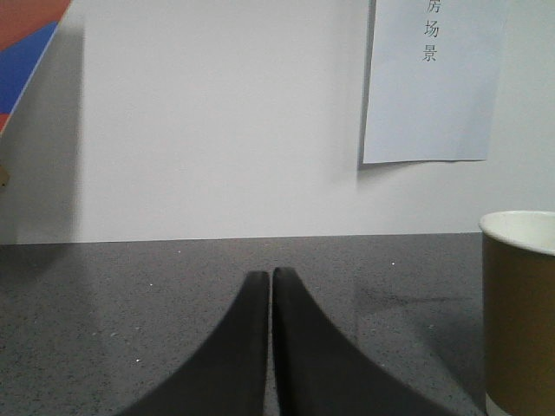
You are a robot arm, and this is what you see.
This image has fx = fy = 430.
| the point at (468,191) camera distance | 0.678 m |
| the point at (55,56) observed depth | 0.603 m |
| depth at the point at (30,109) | 0.614 m |
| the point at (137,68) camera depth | 0.615 m |
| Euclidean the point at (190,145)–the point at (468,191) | 0.437 m |
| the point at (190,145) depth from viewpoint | 0.644 m |
